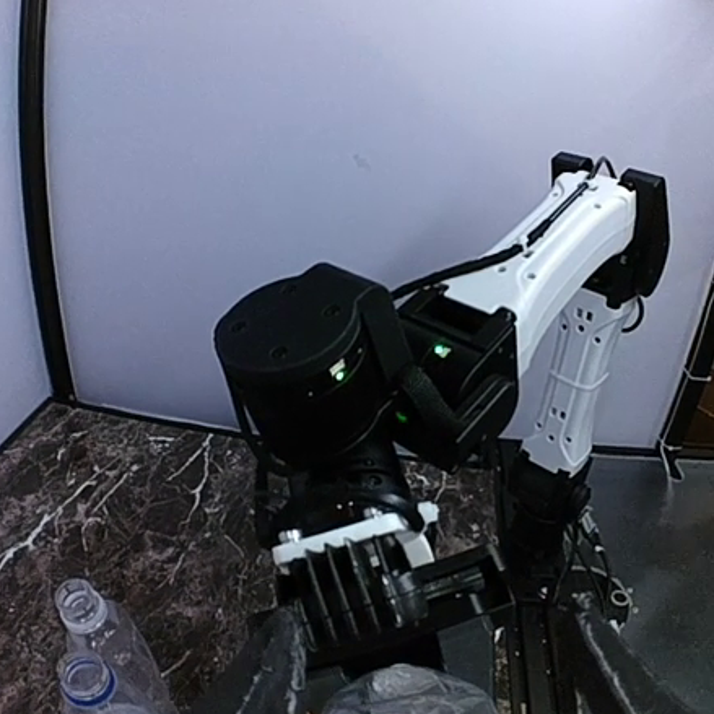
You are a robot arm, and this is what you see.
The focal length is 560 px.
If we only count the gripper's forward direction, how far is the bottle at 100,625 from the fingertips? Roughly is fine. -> about 117 mm
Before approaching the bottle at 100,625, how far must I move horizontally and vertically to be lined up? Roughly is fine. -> 206 mm to the left, 195 mm down
